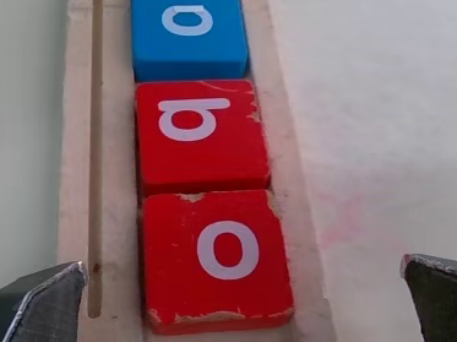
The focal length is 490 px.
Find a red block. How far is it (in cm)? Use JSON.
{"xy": [217, 277], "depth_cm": 10.6}
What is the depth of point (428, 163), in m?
0.138
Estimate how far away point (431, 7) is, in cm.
16.5
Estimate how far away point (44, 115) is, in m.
0.134
